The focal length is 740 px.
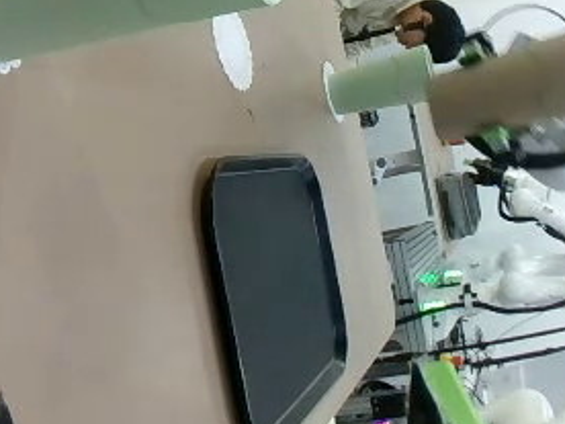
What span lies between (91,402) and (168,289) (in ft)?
0.430

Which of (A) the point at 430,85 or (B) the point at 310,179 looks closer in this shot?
(A) the point at 430,85

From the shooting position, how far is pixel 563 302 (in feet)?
7.922

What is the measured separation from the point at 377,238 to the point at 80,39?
3.126 feet

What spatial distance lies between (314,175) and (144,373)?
46.1 centimetres

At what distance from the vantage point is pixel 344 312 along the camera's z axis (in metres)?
0.974

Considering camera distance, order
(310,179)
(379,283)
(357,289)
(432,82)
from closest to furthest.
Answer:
(432,82) → (310,179) → (357,289) → (379,283)

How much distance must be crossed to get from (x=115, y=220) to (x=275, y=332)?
273 mm

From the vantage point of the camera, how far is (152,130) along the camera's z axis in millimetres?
544

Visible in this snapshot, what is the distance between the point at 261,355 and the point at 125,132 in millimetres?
260

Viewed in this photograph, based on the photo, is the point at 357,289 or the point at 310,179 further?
the point at 357,289

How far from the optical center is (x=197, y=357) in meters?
0.553

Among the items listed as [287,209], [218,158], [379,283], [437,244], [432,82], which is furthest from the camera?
[437,244]

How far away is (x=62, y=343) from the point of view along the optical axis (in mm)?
397

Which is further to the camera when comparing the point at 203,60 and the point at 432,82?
the point at 432,82

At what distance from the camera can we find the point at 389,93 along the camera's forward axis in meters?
1.087

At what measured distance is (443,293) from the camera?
2736 mm

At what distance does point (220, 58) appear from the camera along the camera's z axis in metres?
0.698

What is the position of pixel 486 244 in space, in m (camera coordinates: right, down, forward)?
(0.837, 0.145, 2.980)

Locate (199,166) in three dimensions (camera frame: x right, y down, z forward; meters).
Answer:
(-0.069, -0.037, 0.615)

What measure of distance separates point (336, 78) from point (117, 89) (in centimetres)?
65.3

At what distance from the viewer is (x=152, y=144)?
1.773 ft

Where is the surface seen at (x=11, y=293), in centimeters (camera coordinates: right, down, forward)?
(-13.8, 4.4, 36.2)
